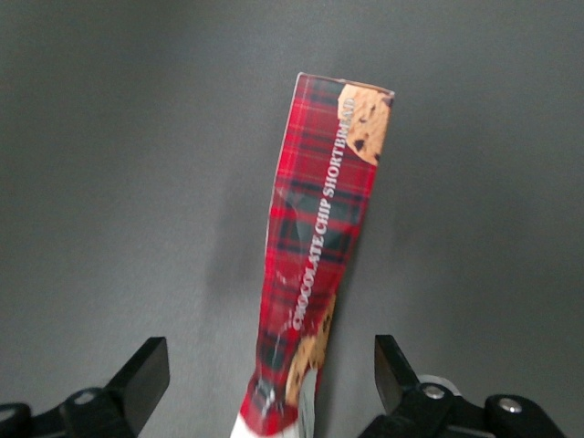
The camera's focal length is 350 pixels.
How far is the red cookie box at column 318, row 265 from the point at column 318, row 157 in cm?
3.9
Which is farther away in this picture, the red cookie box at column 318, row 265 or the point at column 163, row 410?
point at column 163, row 410
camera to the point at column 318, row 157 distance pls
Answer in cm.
12.6
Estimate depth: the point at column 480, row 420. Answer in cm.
9.7
